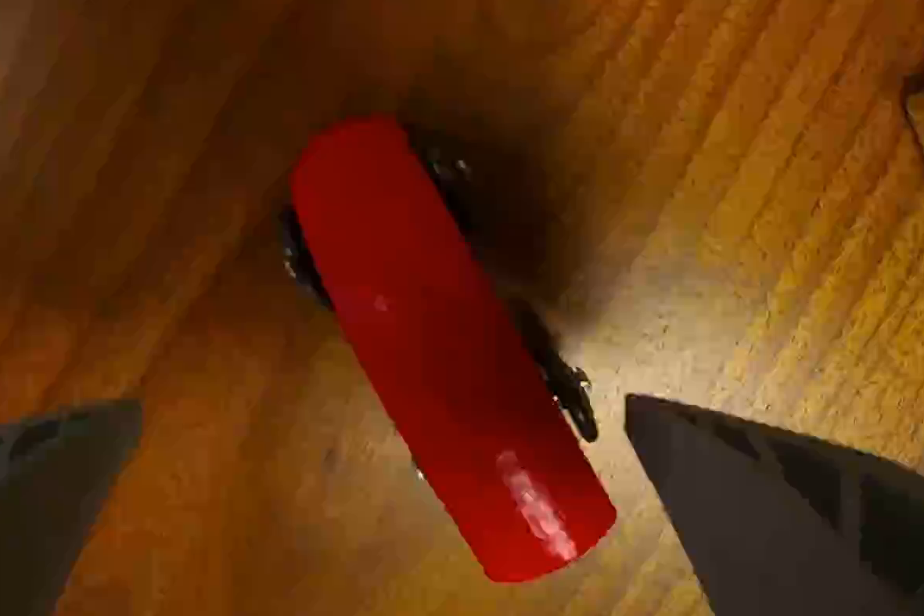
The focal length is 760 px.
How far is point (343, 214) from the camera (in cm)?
11.2
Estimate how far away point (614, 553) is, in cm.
14.6
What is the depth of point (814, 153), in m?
0.135
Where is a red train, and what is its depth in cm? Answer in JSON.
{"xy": [440, 358], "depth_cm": 10.4}
